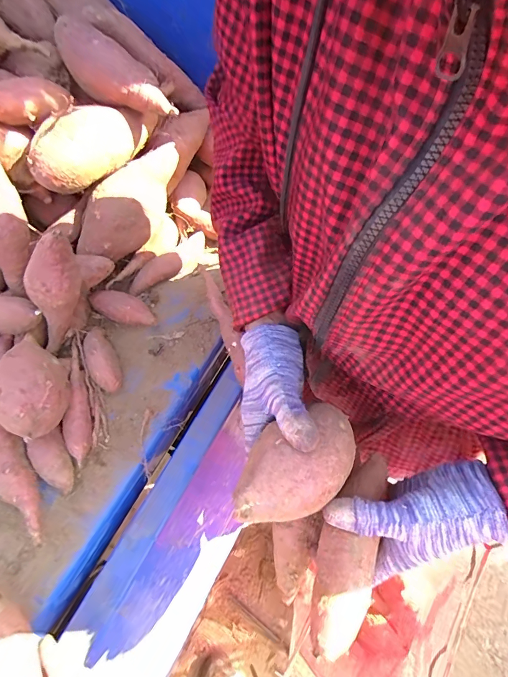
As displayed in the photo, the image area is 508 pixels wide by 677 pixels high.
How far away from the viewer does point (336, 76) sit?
17.3 centimetres

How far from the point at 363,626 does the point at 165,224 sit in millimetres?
1151

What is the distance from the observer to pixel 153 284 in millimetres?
565

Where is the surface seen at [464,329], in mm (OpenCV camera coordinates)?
(113, -5, 197)

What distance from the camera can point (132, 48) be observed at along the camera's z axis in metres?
0.492

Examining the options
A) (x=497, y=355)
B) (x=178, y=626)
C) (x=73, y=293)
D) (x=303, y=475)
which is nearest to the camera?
(x=497, y=355)

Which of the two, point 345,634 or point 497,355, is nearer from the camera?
point 497,355

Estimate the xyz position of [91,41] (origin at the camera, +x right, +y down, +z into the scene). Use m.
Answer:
(-0.186, -0.339, 0.419)

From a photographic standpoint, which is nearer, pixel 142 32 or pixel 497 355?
pixel 497 355

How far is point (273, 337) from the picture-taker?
33.8 centimetres

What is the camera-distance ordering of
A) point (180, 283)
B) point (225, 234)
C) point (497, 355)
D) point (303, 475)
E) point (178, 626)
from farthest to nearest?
point (178, 626), point (180, 283), point (225, 234), point (303, 475), point (497, 355)

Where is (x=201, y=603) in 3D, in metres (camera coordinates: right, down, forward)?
(-0.096, 0.485, 0.673)

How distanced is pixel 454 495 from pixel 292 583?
0.154 m

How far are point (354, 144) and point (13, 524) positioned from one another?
0.503 m

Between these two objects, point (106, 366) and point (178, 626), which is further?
point (178, 626)

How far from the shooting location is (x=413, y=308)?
21.6 cm

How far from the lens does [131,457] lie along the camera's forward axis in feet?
1.475

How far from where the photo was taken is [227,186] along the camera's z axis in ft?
1.146

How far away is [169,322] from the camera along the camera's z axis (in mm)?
533

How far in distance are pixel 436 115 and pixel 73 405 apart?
1.485ft

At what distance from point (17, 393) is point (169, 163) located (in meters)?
0.346

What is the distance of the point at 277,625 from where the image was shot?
1087 millimetres

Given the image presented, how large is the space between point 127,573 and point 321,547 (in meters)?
0.244
